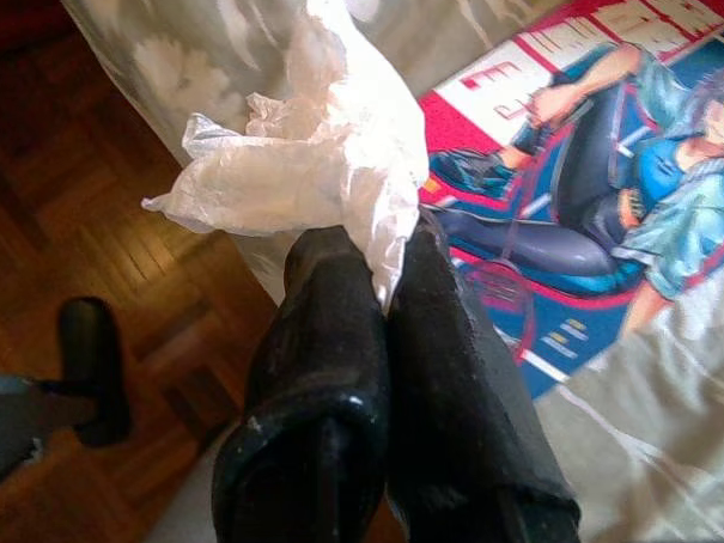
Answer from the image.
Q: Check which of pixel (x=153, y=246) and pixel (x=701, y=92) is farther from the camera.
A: Pixel (x=153, y=246)
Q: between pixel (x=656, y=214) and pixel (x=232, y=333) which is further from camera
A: Pixel (x=232, y=333)
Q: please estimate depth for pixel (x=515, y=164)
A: Approximately 21.6 centimeters
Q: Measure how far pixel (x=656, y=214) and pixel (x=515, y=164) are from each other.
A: Approximately 6.9 centimeters
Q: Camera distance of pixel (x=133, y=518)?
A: Approximately 64.3 centimeters
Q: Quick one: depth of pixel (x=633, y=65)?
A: Approximately 21.6 centimeters
